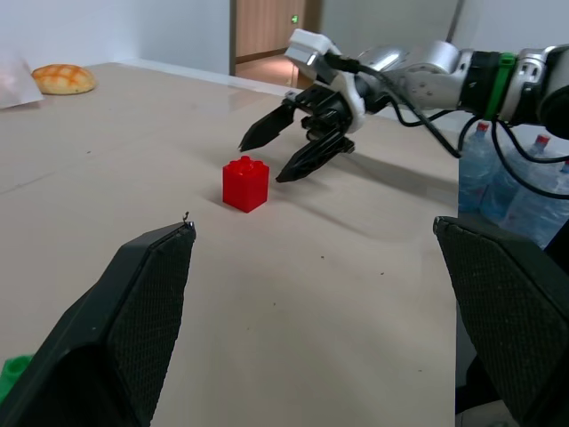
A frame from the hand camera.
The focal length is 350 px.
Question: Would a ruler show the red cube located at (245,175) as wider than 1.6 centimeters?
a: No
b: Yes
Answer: b

